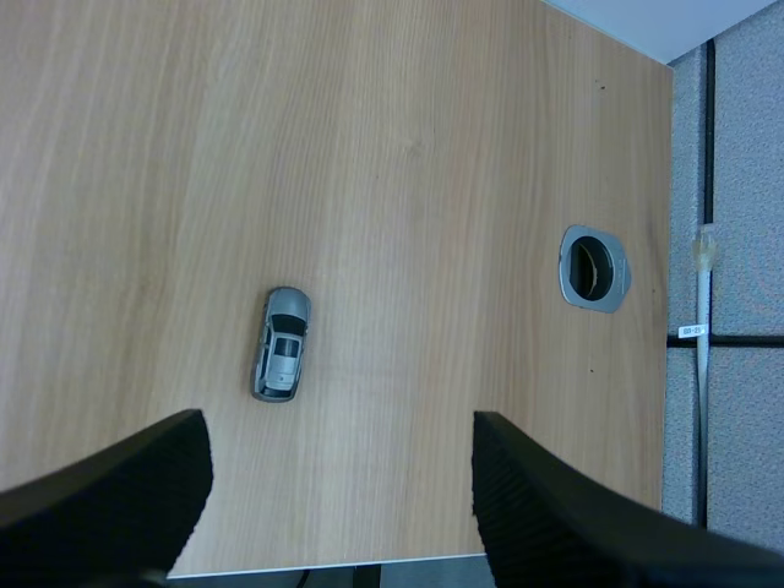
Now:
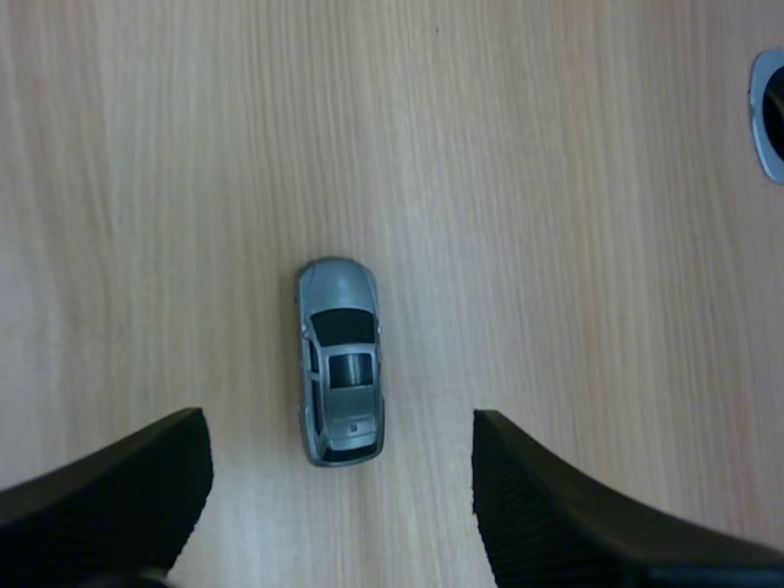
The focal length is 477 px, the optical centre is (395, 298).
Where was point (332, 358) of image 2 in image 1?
[278, 338]
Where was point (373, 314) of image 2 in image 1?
[305, 322]
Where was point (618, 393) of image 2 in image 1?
[443, 406]
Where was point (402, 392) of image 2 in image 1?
[312, 372]
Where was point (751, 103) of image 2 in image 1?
[560, 253]
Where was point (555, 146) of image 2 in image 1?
[433, 253]
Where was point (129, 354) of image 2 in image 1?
[167, 314]
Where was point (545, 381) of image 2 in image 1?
[399, 387]
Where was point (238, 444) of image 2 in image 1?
[213, 378]
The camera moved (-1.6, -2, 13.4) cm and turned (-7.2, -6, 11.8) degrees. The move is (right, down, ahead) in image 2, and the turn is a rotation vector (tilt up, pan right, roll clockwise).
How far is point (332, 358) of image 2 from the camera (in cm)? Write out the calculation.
Same point in image 1: (278, 338)
Lens distortion: small
Corrected for the turn = (278, 338) rotated by (7.2, 6, -11.8) degrees = (334, 296)
Disparity in y = 296 - 358 = -62 px
Pixels from centre = 296 - 298 = -2 px
Depth = (focal length · move down - pixels from centre · move ahead) / disparity = (477 · (-2) - (-2) · 13.4) / (-62) = (-954 - (-26.8)) / (-62) = -927.2 / (-62) = 15.0 cm
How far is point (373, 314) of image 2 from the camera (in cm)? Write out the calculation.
Same point in image 1: (305, 322)
Lens distortion: small
Corrected for the turn = (305, 322) rotated by (7.2, 6, -11.8) degrees = (356, 275)
Disparity in y = 275 - 314 = -39 px
Pixels from centre = 275 - 298 = -23 px
Depth = (focal length · move down - pixels from centre · move ahead) / disparity = (477 · (-2) - (-23) · 13.4) / (-39) = (-954 - (-308.2)) / (-39) = -645.8 / (-39) = 16.6 cm
